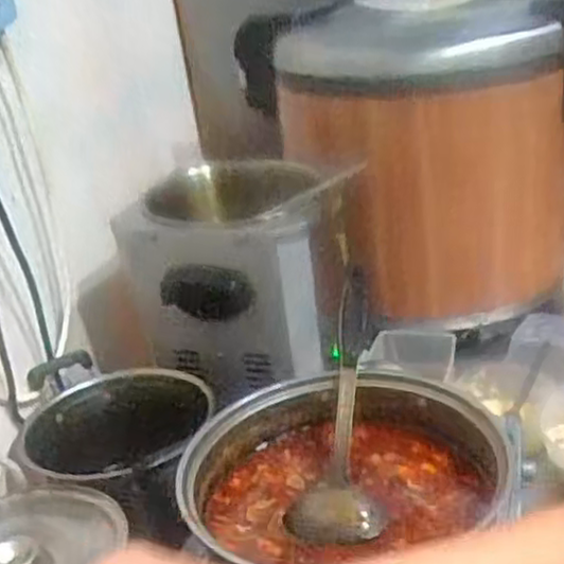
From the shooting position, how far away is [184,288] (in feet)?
2.576

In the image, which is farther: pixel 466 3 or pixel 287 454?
pixel 466 3

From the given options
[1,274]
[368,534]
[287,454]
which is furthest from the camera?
[1,274]

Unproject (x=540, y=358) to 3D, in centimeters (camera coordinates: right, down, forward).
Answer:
(28.4, 8.4, 84.8)

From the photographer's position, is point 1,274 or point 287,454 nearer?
point 287,454

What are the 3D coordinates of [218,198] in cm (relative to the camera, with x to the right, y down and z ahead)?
(-7.0, -9.0, 93.8)

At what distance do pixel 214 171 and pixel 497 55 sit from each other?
31.7cm

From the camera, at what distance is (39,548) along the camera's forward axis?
615 millimetres

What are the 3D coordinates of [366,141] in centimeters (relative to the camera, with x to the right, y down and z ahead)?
(9.8, -15.5, 93.5)

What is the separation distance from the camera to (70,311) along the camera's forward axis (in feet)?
2.967

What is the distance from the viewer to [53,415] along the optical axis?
80.7cm

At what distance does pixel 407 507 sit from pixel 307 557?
3.24 inches

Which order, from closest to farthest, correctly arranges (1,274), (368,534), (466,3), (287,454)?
(368,534), (287,454), (1,274), (466,3)

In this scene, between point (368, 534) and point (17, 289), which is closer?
point (368, 534)

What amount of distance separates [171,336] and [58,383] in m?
0.127

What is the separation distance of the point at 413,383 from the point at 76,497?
0.985 ft

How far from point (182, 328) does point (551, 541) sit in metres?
0.540

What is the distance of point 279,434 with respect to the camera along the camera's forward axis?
24.39 inches

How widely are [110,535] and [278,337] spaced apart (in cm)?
26.8

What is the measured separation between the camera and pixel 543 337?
2.867 ft

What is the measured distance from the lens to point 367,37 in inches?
35.03

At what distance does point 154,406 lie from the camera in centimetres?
80.4

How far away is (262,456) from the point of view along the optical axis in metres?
0.604
